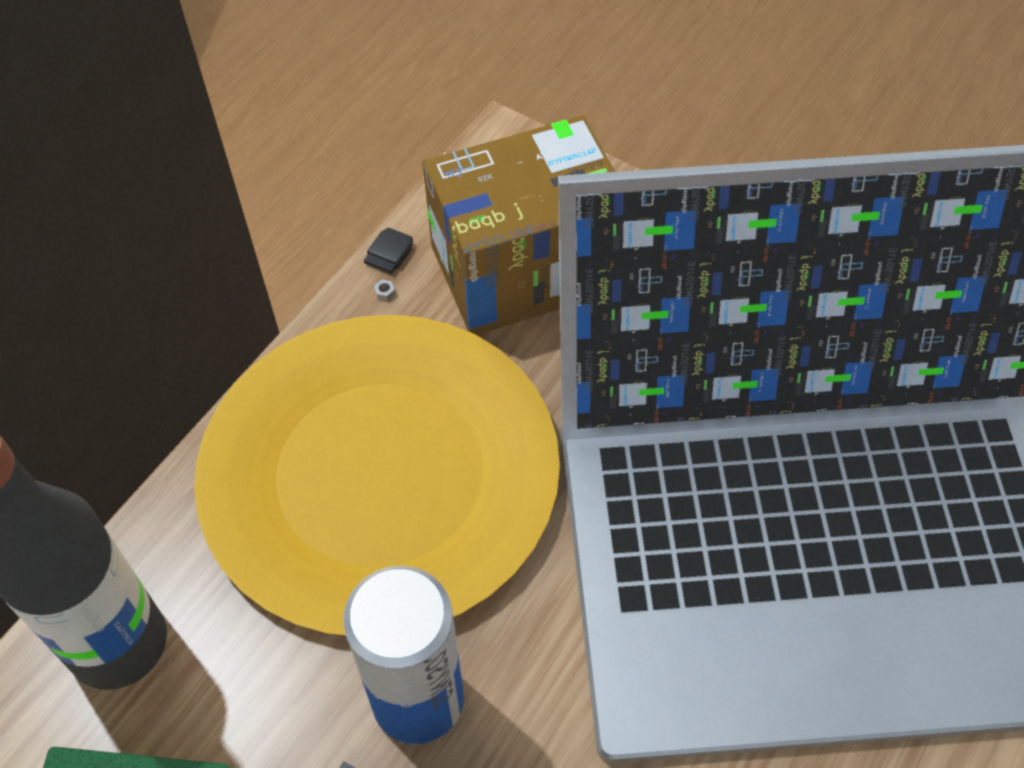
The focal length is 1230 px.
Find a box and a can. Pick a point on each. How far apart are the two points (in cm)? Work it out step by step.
Box: pixel (506, 219), depth ≈ 78.3 cm
Can: pixel (406, 652), depth ≈ 58.6 cm
Offset in the image plane ≈ 23.7 cm
Depth offset = 78.3 - 58.6 = 19.7 cm
Distance = √(offset in the image plane² + depth offset²) = √(23.7² + 19.7²) = 30.8 cm
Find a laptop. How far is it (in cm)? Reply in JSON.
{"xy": [796, 449], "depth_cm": 78.1}
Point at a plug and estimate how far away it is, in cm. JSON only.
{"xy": [389, 250], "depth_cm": 87.7}
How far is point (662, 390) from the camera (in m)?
0.767
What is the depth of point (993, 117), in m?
2.140
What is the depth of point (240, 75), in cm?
221.8
